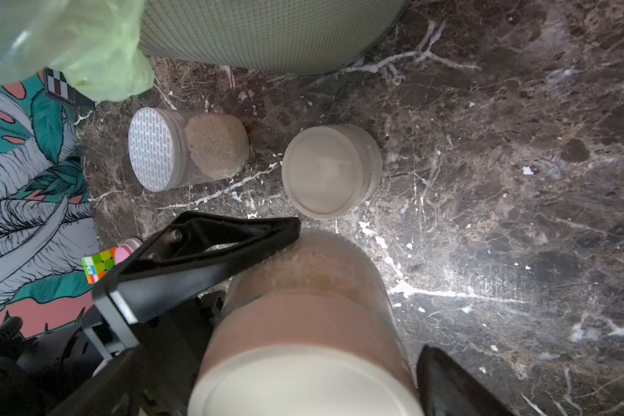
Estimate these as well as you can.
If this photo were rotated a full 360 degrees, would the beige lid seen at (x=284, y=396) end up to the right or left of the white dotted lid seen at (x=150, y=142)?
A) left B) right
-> B
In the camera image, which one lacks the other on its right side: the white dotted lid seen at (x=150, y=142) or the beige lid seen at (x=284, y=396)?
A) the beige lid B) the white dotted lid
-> A
